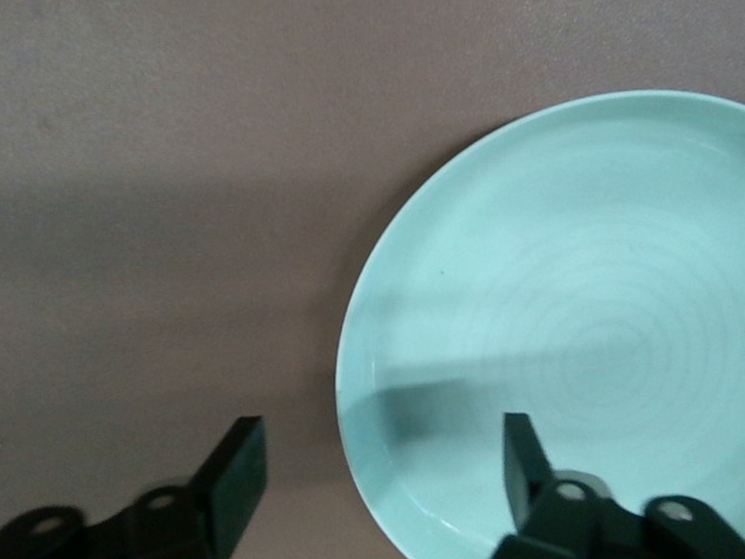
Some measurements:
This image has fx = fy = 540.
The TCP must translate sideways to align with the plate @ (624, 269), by 3.1 in to the right.
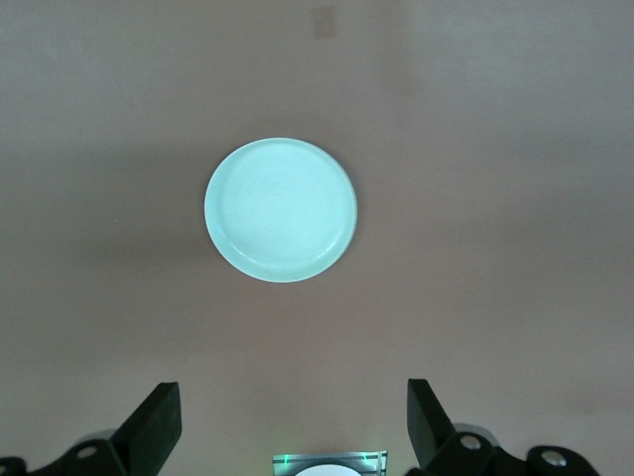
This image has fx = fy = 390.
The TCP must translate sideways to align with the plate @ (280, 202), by 1.6 in to the left.
